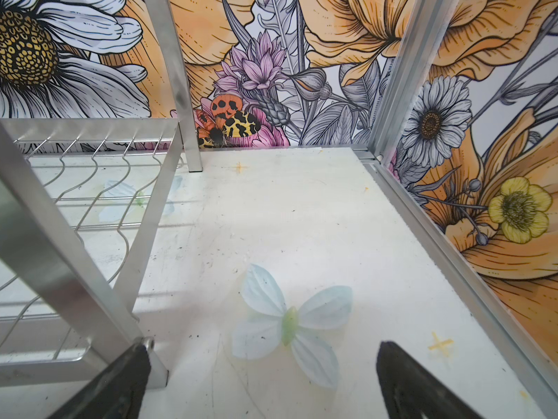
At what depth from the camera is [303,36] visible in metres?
0.362

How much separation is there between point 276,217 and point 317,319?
0.124 meters

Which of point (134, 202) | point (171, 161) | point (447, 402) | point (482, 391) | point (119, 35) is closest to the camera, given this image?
point (447, 402)

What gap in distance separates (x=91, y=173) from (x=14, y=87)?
0.171m

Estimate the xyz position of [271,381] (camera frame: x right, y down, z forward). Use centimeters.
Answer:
(-0.6, 11.8, 16.5)

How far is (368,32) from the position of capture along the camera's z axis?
0.376 meters

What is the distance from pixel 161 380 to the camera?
0.496 ft

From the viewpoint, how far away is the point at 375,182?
35.9 cm

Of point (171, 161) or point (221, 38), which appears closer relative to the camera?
point (171, 161)

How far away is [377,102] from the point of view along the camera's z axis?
446mm

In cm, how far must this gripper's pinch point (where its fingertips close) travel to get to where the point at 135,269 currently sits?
11.4

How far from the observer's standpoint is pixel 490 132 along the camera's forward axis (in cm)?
29.9

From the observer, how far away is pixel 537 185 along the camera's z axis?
0.256 m

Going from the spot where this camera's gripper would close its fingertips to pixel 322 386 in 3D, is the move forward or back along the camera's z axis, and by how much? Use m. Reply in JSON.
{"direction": "forward", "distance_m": 0.075}

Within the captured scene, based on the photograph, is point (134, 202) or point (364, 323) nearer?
point (364, 323)

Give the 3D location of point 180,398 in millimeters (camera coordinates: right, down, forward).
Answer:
(-69, 122, 152)

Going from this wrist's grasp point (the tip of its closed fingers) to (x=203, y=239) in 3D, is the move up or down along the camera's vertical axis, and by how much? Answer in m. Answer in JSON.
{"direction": "up", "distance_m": 0.023}

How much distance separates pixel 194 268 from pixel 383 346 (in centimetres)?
18.8

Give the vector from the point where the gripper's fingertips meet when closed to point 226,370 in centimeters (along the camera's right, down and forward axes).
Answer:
(-3.2, 5.7, 7.6)

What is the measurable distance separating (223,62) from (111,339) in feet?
1.217

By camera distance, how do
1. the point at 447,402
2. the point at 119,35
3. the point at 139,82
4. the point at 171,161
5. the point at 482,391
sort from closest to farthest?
the point at 447,402
the point at 482,391
the point at 171,161
the point at 119,35
the point at 139,82

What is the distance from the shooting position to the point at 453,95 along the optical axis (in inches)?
13.58

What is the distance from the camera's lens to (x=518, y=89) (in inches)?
10.75

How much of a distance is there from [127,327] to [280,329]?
4.76 inches

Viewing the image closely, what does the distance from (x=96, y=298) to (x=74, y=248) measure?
0.023m

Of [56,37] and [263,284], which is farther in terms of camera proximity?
[56,37]

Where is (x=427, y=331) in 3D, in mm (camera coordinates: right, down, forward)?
(126, 98, 204)
